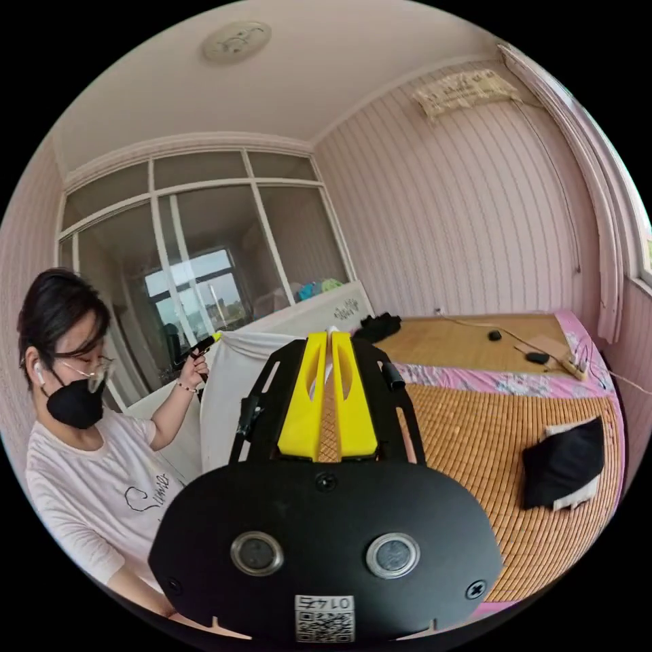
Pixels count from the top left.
| pixel 358,285 behind pixel 474,263 (depth) | 0.95 meters |
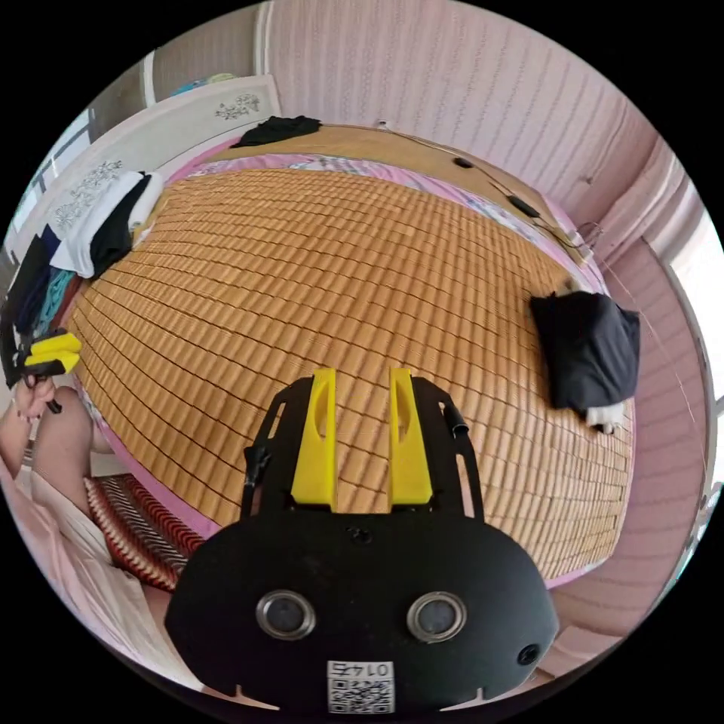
| pixel 537,484 behind pixel 431,481 (depth) | 0.16 meters |
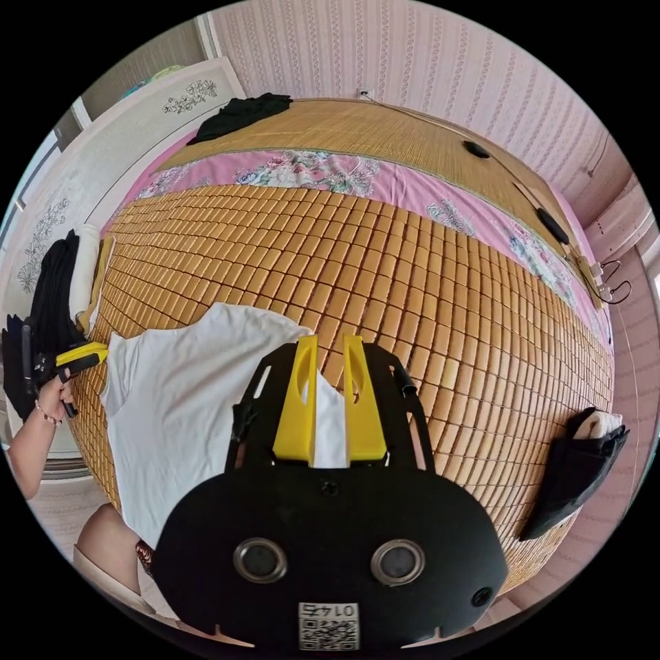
| pixel 273,205 behind pixel 301,419 (depth) | 0.23 meters |
